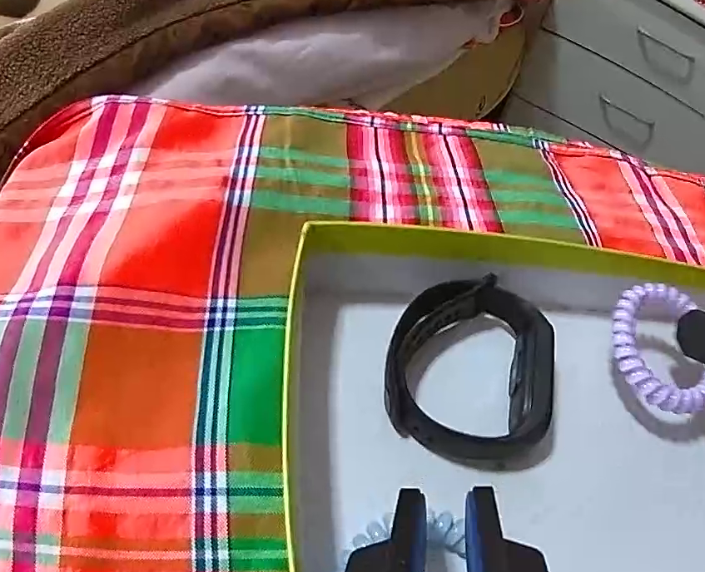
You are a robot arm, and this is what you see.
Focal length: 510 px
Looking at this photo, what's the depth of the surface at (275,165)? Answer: Looks like 220 millimeters.
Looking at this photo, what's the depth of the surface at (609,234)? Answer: Looks like 228 millimeters.
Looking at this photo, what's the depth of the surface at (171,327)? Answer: Looks like 165 millimeters.
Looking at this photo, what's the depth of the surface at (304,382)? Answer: Looks like 157 millimeters.
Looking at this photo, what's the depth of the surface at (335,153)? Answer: Looks like 237 millimeters.
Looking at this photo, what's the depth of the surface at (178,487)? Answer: Looks like 133 millimeters.
